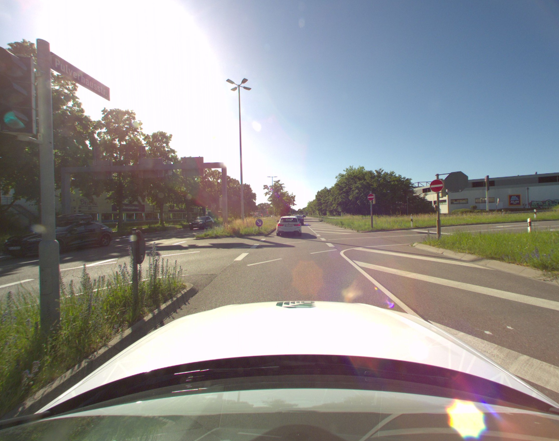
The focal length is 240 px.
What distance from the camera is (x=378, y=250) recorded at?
937cm

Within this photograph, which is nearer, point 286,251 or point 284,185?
point 286,251

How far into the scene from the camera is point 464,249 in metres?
7.93

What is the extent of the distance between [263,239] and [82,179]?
20.2 meters

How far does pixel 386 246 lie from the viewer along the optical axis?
424 inches

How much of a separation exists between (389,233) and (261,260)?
1292 cm

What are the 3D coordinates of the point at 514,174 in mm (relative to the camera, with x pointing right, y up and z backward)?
(50576, 9782, -47587)

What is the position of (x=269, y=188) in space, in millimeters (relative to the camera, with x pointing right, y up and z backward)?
(-2489, 8396, -62291)

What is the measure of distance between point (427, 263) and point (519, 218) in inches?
902

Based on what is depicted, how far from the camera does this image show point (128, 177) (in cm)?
3077

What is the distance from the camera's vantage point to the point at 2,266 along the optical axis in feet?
30.6

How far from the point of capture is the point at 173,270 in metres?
4.85

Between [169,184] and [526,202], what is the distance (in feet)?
226

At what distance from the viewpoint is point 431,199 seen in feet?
202

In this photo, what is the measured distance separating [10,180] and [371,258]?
2679 centimetres

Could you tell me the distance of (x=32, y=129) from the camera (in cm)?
261

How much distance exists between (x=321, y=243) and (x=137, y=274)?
9285mm

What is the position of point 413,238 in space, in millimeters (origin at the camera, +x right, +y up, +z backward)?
(8002, -1058, -13657)

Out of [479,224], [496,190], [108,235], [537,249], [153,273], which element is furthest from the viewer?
[496,190]

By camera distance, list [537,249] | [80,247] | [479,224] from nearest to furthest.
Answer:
[537,249], [80,247], [479,224]

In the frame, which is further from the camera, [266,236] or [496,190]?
[496,190]

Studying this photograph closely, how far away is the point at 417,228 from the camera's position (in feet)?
64.0

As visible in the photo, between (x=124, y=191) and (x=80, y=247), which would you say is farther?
(x=124, y=191)
